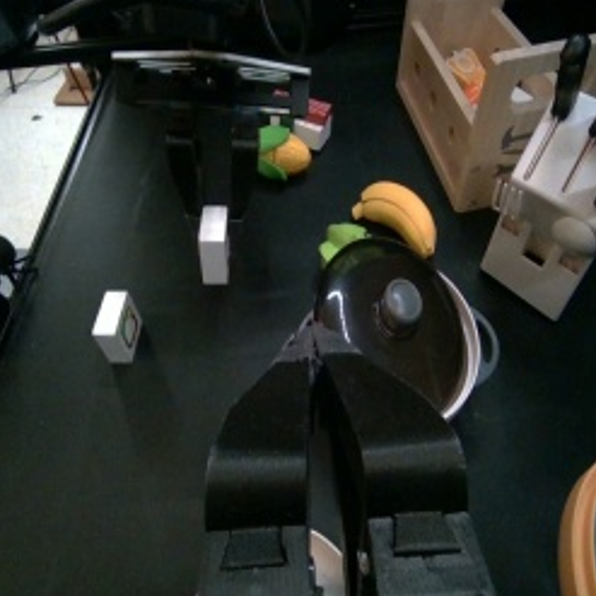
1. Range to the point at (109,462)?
about 13.8in
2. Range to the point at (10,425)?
about 14.6in
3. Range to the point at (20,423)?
about 14.7in
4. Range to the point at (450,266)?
about 18.0in
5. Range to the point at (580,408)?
about 14.4in
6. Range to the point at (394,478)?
about 2.0in
